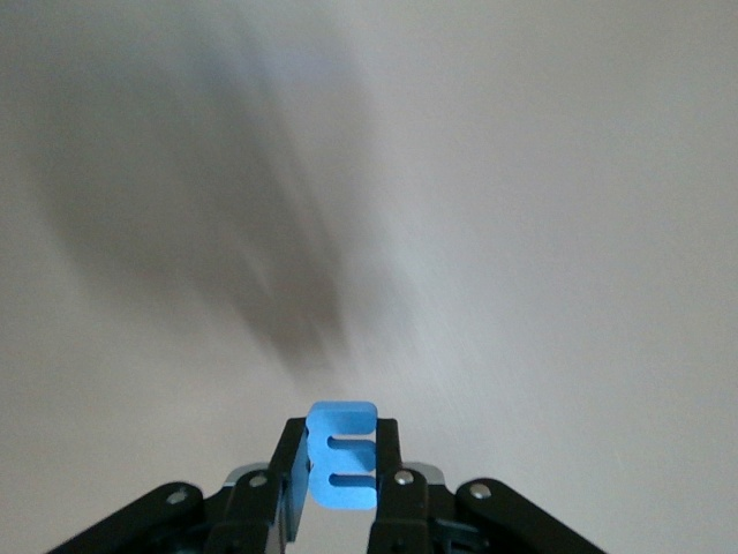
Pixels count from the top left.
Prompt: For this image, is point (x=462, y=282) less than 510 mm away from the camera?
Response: yes

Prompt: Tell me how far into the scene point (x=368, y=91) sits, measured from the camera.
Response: The range from the camera to point (x=368, y=91) is 7.5 in.

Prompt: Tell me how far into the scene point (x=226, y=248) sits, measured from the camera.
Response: Measured from the camera, point (x=226, y=248) is 7.8 in away.

